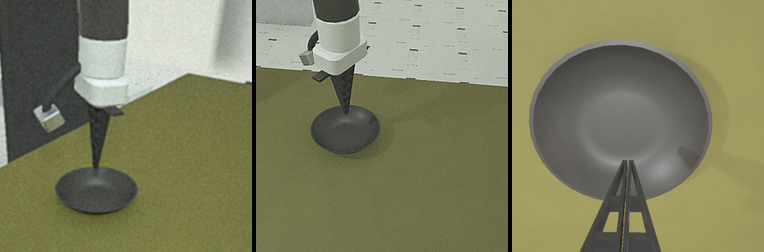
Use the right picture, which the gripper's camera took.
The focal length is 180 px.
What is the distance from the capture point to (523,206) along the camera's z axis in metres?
0.216

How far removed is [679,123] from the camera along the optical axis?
0.533 feet

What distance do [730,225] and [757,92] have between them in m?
0.181

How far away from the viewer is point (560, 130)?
0.519 ft

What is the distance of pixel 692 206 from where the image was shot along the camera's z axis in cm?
22.4

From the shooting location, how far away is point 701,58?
14.8cm

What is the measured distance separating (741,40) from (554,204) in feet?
0.830

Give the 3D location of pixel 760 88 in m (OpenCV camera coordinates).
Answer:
(0.108, -0.033, 0.161)

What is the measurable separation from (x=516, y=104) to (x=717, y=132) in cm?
18.9

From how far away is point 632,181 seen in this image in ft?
0.600

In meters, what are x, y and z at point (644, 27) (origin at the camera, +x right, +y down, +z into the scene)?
(0.005, -0.074, 0.137)

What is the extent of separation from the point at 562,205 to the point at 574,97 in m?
0.143

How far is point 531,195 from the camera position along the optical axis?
0.208 m

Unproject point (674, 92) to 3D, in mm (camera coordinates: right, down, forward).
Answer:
(30, -27, 147)

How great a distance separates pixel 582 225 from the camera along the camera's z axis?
0.234 meters

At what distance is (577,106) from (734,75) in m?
0.137

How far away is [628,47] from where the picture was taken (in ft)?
0.386

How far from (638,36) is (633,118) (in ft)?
0.221
